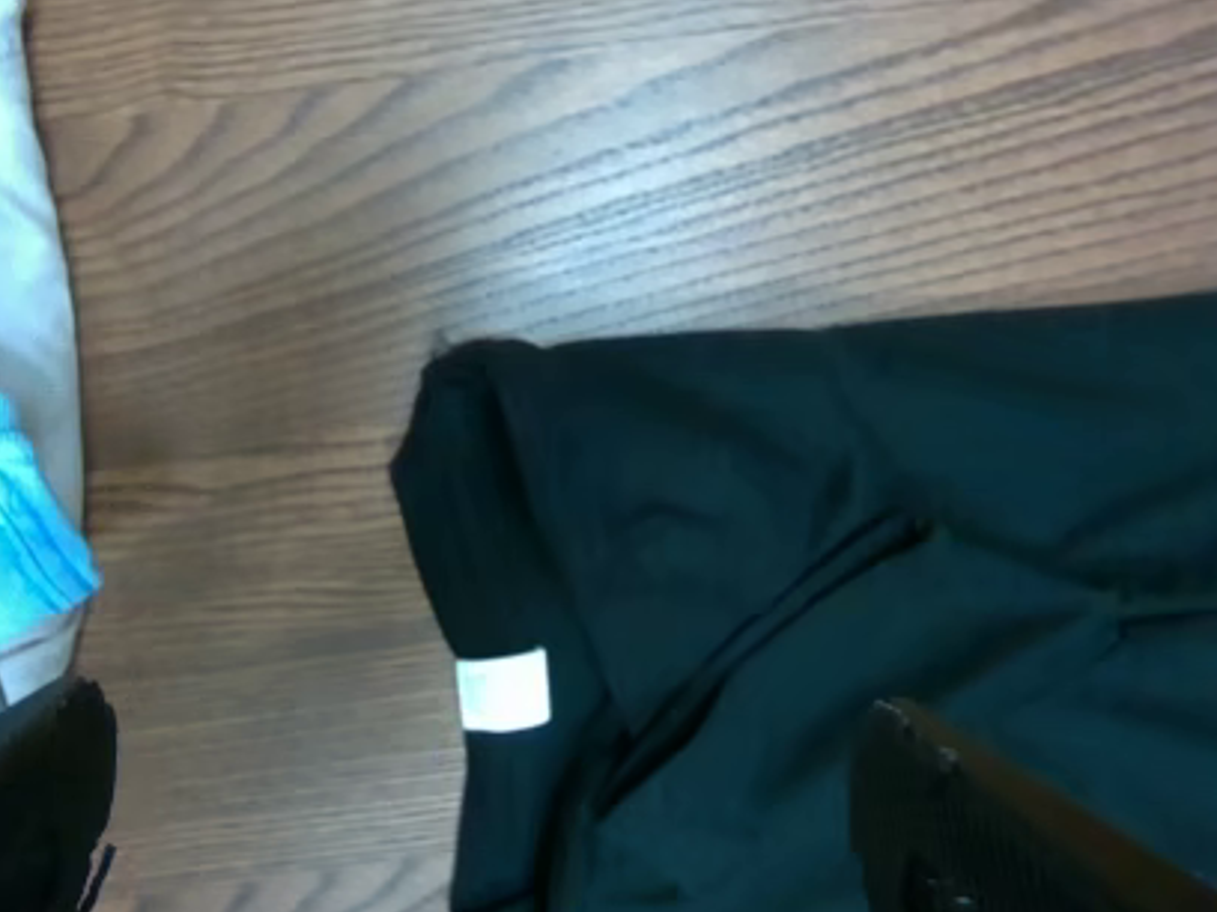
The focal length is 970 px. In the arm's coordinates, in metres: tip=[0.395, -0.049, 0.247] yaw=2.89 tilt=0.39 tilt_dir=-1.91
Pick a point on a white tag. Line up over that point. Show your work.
White tag: at (502, 684)
Spot straight below the gripper: (458, 434)
Error right in the picture ≈ 0.016 m
Error up in the picture ≈ -0.087 m
Picture right, in the arm's axes = (cos(yaw), sin(yaw)) = (cos(2.89), sin(2.89)) = (-0.969, 0.249)
Picture up, in the arm's axes = (-sin(yaw), cos(yaw)) = (-0.249, -0.969)
Move = error right · picture right + error up · picture up = 0.016 · (-0.969, 0.249) + (-0.087) · (-0.249, -0.969) = (0.006, 0.088) m
New position = tip + move = (0.395, -0.049) + (0.006, 0.088) = (0.401, 0.039) m
Length of the move = √(0.006² + 0.088²) = 0.088 m
Lined up already (within 0.02 m)? 0.088 ≥ 0.02, so no
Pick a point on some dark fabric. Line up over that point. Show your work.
Dark fabric: at (1060, 520)
Spot straight below the gripper: (458, 434)
Error right in the picture ≈ 0.214 m
Error up in the picture ≈ -0.028 m
Picture right, in the arm's axes = (cos(yaw), sin(yaw)) = (cos(2.89), sin(2.89)) = (-0.969, 0.249)
Picture up, in the arm's axes = (-sin(yaw), cos(yaw)) = (-0.249, -0.969)
Move = error right · picture right + error up · picture up = 0.214 · (-0.969, 0.249) + (-0.028) · (-0.249, -0.969) = (-0.200, 0.080) m
New position = tip + move = (0.395, -0.049) + (-0.200, 0.080) = (0.195, 0.031) m
Length of the move = √((-0.200)² + 0.080²) = 0.215 m
Lined up already (within 0.02 m)? 0.215 ≥ 0.02, so no
